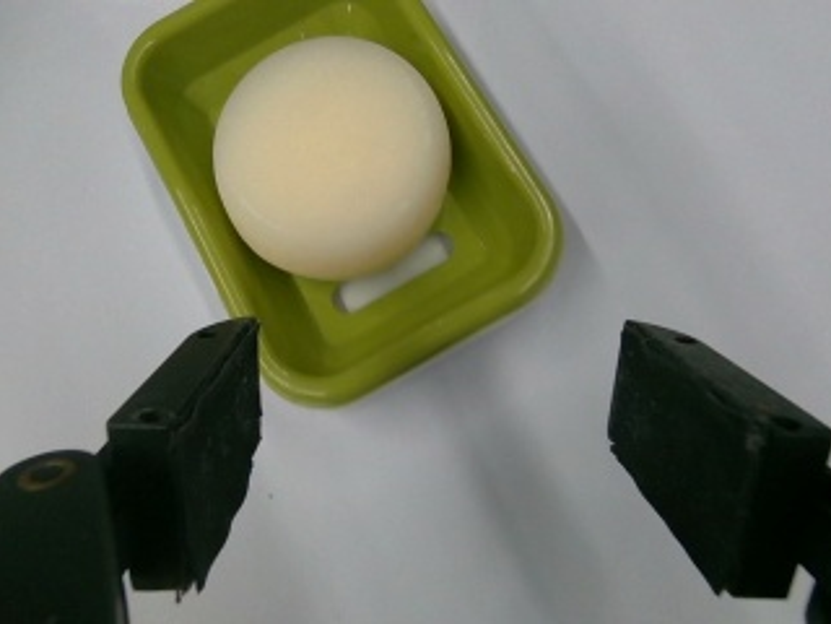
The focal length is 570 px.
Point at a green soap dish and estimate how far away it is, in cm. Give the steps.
Pixel: (333, 352)
Edges: (197, 243), (474, 89)
Span in pixels = sqrt((474 - 197)^2 + (243 - 89)^2) = 317 px
True span ≈ 8.9 cm
Depth = focal length * true span / span in pixels = 570 * 8.9 / 317 = 16.0 cm
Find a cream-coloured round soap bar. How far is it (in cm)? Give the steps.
Pixel: (331, 136)
Edges: (295, 44), (370, 271)
Span in pixels = sqrt((370 - 295)^2 + (271 - 44)^2) = 239 px
True span ≈ 6.6 cm
Depth = focal length * true span / span in pixels = 570 * 6.6 / 239 = 15.7 cm
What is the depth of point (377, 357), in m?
0.148
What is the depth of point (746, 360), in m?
0.173
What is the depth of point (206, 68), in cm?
18.5
